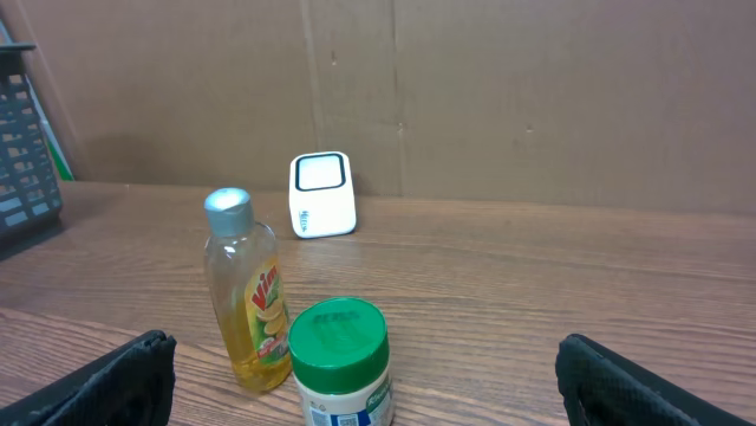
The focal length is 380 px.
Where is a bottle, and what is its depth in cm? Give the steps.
Position in the image: (242, 272)
Endpoints: (212, 295), (280, 283)
Size in the image = √((280 − 212)² + (295 − 283)²) = 69 px
Actual size ≈ 5.0 cm
Distance from the camera = focal length × actual size / size in the image = 380 × 5.0 / 69 = 27.5 cm
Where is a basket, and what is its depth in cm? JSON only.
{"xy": [30, 194], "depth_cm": 56.5}
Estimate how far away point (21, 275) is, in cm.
50.9
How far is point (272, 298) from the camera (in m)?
0.291
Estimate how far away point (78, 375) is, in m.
0.069
